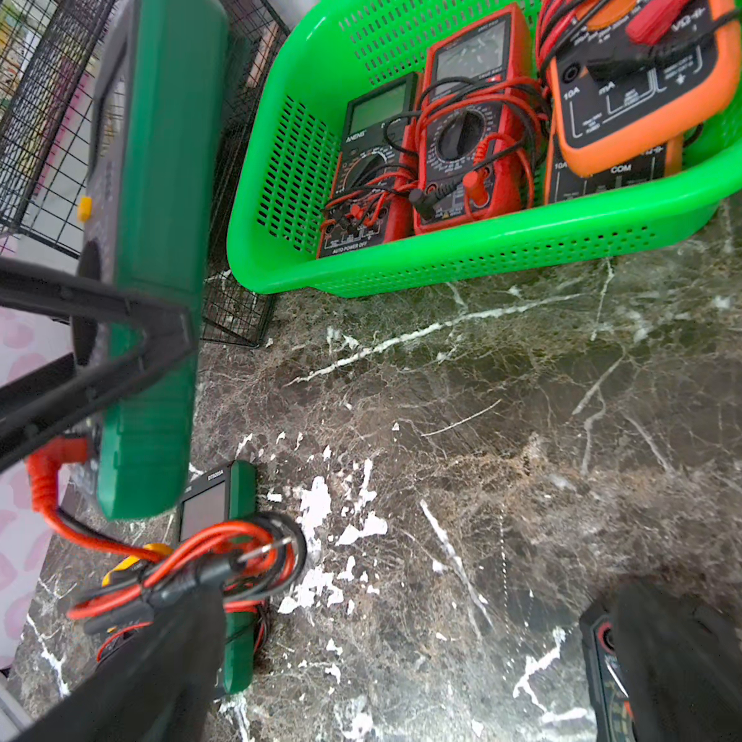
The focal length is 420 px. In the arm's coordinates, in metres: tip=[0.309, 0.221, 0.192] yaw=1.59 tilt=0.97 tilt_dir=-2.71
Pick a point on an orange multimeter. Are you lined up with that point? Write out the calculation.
Orange multimeter: pixel (644, 96)
Spot straight below the gripper: (578, 579)
Offset right in the picture ≈ 0.076 m
Offset up in the picture ≈ 0.189 m
Picture right, in the arm's axes = (cos(yaw), sin(yaw)) = (cos(1.59), sin(1.59)) = (-0.019, 1.000)
Picture up, in the arm's axes = (-sin(yaw), cos(yaw)) = (-1.000, -0.019)
Move = offset right × picture right + offset up × picture up = 0.076 × (-0.019, 1.000) + 0.189 × (-1.000, -0.019) = (-0.190, 0.072) m
New position = tip + move = (0.309, 0.221) + (-0.190, 0.072) = (0.119, 0.293) m
Length of the move = √((-0.190)² + 0.072²) = 0.203 m
Lined up (within 0.02 m)? 0.203 ≥ 0.02, so no
